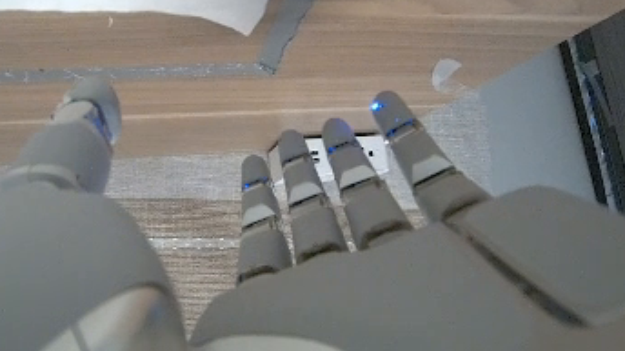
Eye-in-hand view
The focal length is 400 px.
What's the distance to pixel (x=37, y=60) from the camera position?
~22.7 cm
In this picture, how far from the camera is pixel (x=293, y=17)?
~23.2 cm
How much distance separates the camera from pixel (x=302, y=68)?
~30.8 cm
